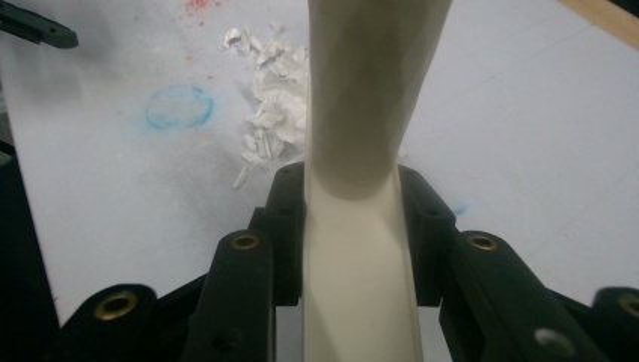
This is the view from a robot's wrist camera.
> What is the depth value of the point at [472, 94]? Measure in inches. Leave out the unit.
10.5
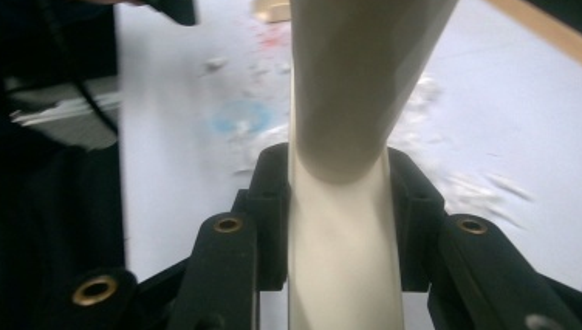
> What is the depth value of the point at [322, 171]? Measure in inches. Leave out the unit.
3.6
